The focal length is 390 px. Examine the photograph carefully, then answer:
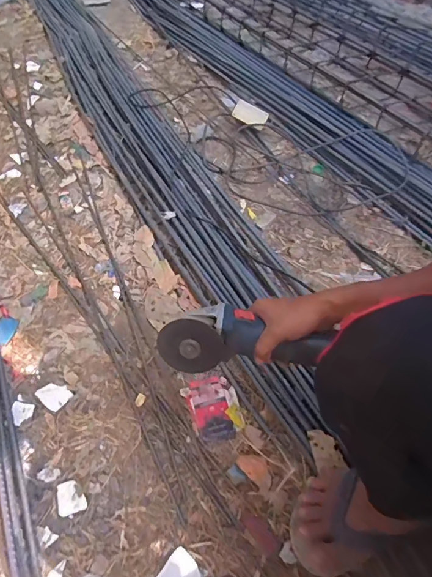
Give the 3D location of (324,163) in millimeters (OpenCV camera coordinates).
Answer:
(295, -343, 1066)

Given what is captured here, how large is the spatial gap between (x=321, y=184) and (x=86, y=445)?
823 millimetres

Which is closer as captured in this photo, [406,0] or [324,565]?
[324,565]

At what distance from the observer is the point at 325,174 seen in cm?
105.0

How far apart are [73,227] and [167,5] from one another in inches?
47.16

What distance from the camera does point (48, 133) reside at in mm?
1151

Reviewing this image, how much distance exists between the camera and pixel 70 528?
599 mm

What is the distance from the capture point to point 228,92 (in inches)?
49.63

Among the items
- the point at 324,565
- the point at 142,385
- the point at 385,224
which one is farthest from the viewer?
the point at 385,224

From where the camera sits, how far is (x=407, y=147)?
1.121 metres

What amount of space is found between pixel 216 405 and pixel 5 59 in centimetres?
148.1

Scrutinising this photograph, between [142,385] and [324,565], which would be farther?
[142,385]

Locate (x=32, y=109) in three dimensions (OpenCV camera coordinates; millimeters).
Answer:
(-609, -591, 1212)

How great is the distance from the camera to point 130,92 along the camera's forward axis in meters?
1.230

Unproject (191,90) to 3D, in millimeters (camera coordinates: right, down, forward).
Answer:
(-84, -674, 1274)

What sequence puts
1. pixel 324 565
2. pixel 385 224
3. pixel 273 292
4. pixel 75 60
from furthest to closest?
pixel 75 60 > pixel 385 224 > pixel 273 292 > pixel 324 565

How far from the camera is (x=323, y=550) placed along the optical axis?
1.844 feet

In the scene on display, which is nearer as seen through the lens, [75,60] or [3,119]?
[3,119]

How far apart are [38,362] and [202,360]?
0.399m

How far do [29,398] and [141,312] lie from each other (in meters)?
0.260

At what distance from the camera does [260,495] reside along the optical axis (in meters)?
0.643

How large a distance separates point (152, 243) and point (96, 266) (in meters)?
0.139

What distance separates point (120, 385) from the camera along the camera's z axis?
73.5 centimetres
